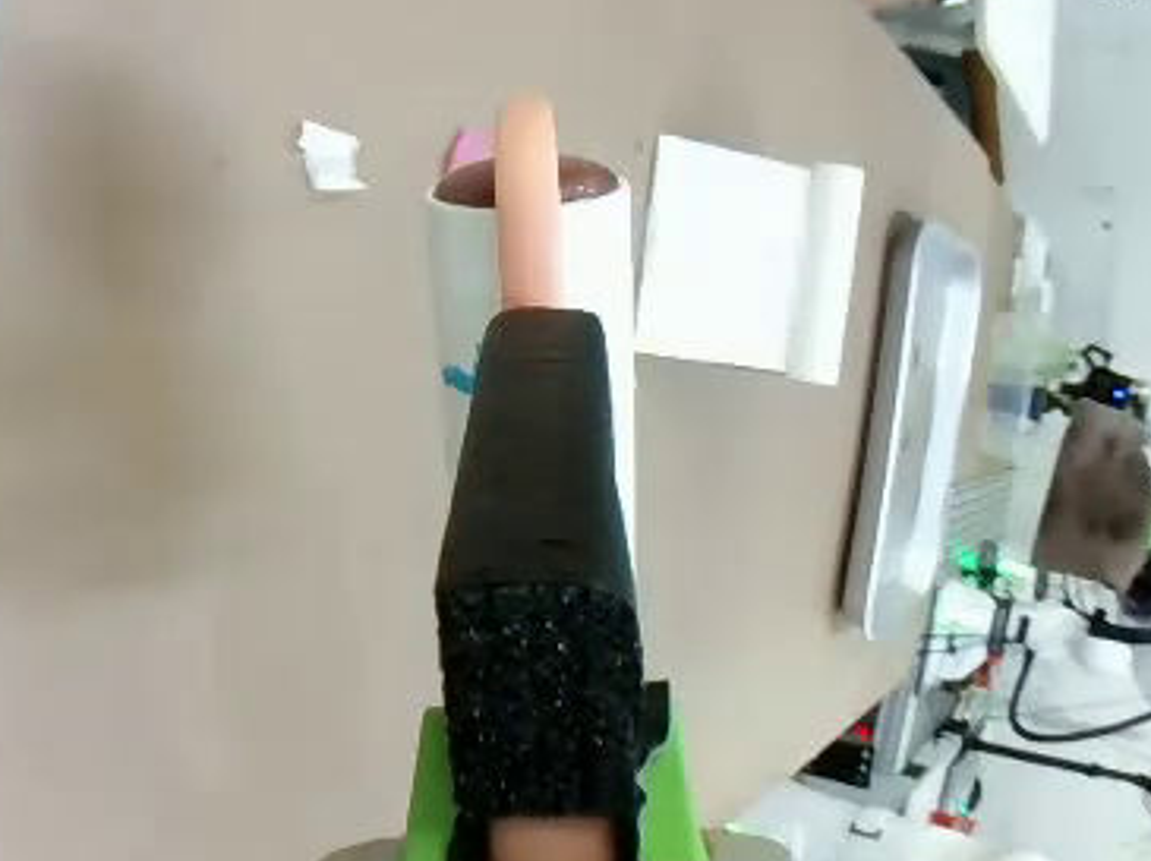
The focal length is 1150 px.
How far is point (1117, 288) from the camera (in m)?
3.41
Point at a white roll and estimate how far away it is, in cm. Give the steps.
Pixel: (824, 285)
Opposite edges: (813, 383), (839, 164)
Apparent size = √((839 - 813)² + (383 - 164)²) = 221 px
Physical size ≈ 10.8 cm
Depth = focal length · physical size / apparent size = 1150 · 10.8 / 221 = 56.2 cm
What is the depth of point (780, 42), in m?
0.63
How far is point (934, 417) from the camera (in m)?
1.09
